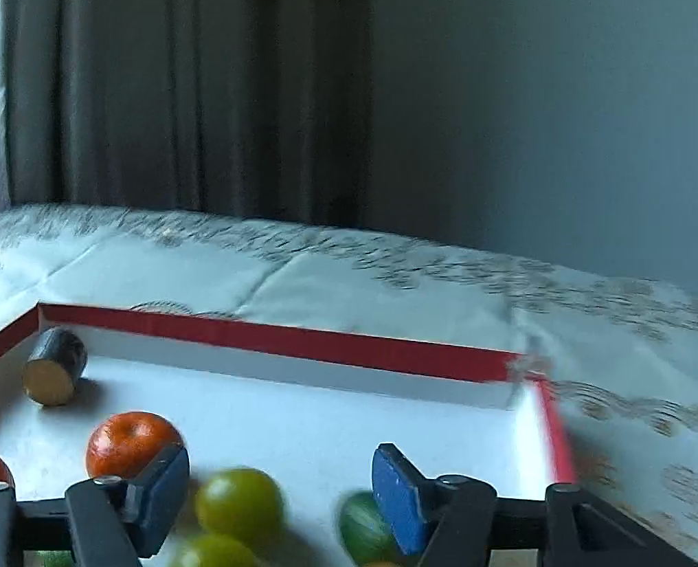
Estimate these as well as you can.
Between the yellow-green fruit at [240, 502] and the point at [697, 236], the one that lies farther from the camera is the point at [697, 236].
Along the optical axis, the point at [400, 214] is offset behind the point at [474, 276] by 77.1 cm.
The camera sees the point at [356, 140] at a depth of 125.4 cm.
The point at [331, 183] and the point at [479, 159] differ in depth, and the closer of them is the point at [479, 159].
